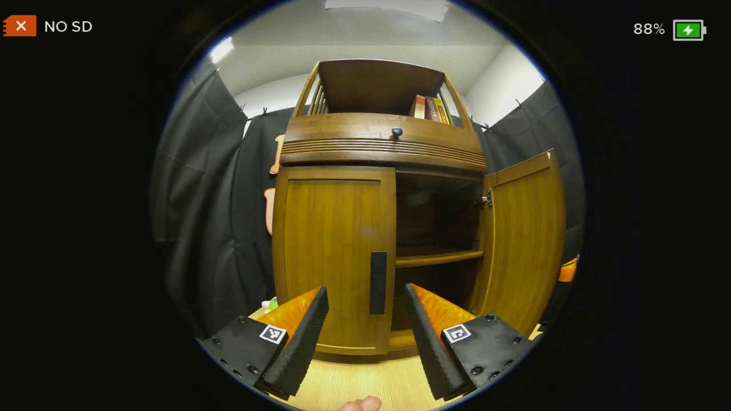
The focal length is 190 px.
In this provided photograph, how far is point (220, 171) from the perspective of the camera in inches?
33.59

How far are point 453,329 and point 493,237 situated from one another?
0.42 m

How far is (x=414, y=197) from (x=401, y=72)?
1.998ft

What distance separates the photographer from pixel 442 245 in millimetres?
636

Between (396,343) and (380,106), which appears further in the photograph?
(380,106)

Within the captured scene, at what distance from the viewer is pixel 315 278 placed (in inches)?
12.72

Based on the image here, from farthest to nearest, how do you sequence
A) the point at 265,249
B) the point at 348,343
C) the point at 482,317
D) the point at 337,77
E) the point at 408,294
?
the point at 265,249, the point at 337,77, the point at 348,343, the point at 408,294, the point at 482,317

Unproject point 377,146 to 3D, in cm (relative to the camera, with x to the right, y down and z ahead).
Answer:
(2.7, -14.4, 35.5)

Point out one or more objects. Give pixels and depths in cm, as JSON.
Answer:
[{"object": "wooden shoe cabinet", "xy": [377, 142], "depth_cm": 35.7}, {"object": "dark upright handle", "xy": [378, 283], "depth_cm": 31.1}, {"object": "shelf", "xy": [436, 258], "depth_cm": 37.0}]

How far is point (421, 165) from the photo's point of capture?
0.37 m

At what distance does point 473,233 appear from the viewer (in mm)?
459

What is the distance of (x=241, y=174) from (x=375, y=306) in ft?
3.66

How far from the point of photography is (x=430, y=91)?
2.042ft

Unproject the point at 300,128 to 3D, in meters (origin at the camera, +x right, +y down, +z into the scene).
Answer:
(-0.149, -0.209, 0.365)

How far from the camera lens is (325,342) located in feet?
0.99

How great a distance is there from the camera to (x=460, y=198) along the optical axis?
1.775 feet

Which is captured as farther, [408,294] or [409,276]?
[409,276]

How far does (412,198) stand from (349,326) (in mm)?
577
